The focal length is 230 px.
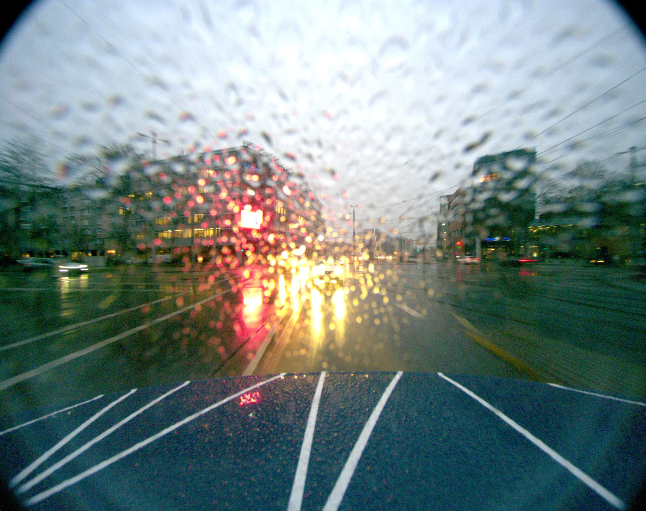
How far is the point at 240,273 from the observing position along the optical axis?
2062 centimetres

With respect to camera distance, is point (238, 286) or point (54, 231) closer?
point (238, 286)

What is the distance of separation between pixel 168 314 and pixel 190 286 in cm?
649

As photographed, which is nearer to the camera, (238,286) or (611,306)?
(611,306)

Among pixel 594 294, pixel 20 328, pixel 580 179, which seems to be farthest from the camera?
pixel 580 179

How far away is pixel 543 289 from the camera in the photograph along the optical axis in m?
10.1

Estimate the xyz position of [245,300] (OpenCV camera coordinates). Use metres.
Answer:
(-3.09, 1.64, 8.86)

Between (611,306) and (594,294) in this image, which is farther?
(594,294)

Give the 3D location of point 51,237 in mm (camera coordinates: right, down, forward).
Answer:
(-66730, -4995, 55557)

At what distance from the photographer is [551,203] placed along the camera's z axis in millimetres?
39404

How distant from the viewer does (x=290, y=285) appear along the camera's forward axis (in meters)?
21.4

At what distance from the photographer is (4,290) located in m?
11.8

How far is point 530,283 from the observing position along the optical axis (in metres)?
12.3

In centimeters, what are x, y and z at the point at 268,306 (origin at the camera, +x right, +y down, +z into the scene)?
(-191, 165, 779)

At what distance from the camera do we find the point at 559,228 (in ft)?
151

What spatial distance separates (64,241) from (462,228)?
10940cm

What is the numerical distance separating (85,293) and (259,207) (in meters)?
40.6

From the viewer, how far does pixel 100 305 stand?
8418 mm

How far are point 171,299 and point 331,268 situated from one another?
26.7ft

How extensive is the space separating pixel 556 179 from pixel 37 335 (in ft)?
192

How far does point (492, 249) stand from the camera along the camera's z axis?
67.1 metres

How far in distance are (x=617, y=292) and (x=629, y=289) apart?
1452 millimetres

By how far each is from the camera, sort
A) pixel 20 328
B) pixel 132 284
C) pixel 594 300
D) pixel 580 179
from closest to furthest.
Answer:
1. pixel 20 328
2. pixel 594 300
3. pixel 132 284
4. pixel 580 179
